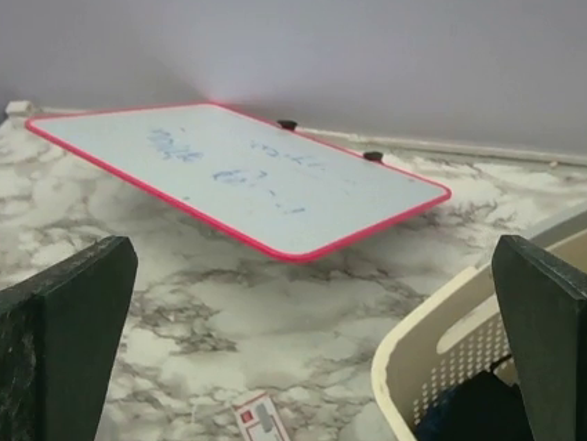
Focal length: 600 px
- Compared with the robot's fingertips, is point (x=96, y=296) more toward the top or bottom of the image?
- Point (x=96, y=296) is closer to the bottom edge than the robot's fingertips.
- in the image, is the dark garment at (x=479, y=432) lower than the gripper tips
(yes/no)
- Yes.
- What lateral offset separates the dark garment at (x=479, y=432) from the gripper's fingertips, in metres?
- Best guess: 0.108 m to the right.
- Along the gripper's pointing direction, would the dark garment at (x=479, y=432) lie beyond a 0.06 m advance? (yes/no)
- No
